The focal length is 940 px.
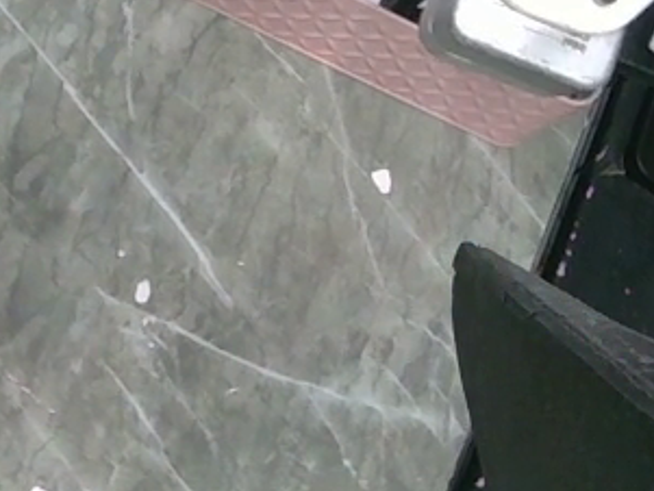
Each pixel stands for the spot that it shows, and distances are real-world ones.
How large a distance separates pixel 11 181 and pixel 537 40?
0.622 feet

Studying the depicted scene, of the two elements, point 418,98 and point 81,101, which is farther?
point 418,98

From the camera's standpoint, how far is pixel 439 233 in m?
0.38

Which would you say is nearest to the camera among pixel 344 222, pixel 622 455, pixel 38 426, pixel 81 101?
pixel 622 455

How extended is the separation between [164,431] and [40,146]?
0.11 meters

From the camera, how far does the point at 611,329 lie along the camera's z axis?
11.3cm

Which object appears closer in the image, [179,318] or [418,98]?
[179,318]

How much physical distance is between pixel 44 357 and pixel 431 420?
14.5 cm

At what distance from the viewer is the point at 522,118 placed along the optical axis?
375 mm

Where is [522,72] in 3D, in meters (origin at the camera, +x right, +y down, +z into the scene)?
(0.044, -0.040, 0.217)

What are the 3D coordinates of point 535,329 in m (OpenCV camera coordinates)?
(0.024, 0.010, 0.116)

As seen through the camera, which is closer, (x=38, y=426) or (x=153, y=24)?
(x=38, y=426)

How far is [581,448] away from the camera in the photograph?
0.10 meters

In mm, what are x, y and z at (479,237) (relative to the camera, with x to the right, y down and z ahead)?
(60, -4, 388)

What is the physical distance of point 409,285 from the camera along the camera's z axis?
1.219 ft

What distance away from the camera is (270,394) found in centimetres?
34.1

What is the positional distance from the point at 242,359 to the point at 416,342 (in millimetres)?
70

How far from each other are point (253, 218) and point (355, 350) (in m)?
0.06

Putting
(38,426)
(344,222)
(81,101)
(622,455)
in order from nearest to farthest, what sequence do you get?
(622,455)
(38,426)
(81,101)
(344,222)

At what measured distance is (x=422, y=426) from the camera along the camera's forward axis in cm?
36.2

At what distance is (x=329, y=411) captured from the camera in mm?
349

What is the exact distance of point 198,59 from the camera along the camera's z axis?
0.35 meters

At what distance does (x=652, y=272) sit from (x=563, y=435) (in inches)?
12.99
